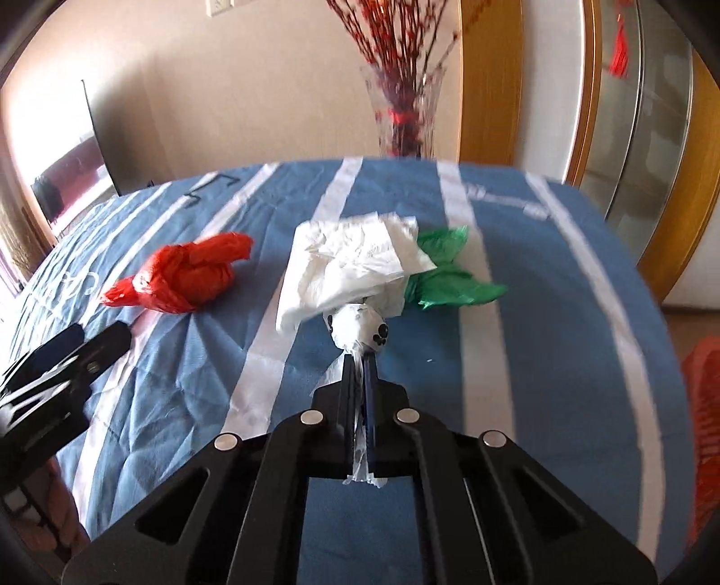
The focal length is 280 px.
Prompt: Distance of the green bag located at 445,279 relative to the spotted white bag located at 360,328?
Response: 62 mm

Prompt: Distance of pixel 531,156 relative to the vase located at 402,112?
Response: 523 mm

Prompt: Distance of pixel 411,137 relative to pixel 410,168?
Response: 107 mm

